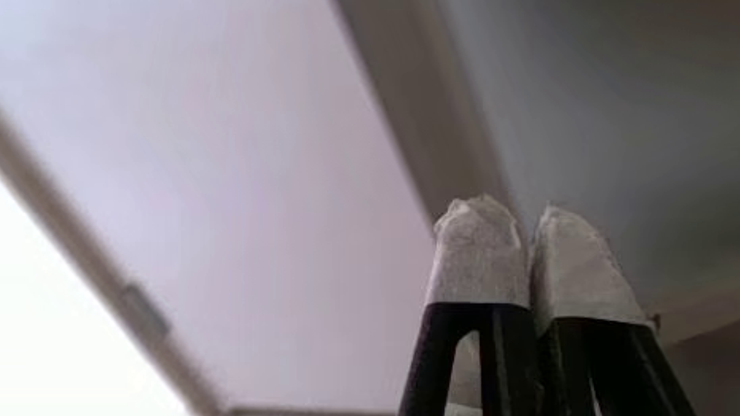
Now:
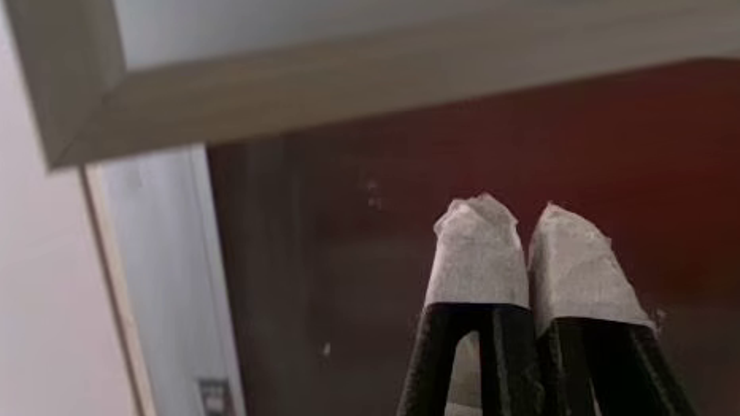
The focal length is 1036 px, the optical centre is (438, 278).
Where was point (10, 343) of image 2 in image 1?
hidden
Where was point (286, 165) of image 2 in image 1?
hidden
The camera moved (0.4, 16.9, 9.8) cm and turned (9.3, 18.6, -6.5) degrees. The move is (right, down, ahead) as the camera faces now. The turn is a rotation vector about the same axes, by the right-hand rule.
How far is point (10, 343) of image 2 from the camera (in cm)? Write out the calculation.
Same point in image 1: hidden, so can't triangulate
Depth by eye ≈ 109.8 cm
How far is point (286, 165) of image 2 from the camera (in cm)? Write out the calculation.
Same point in image 1: hidden, so can't triangulate
Depth by eye ≈ 66.4 cm
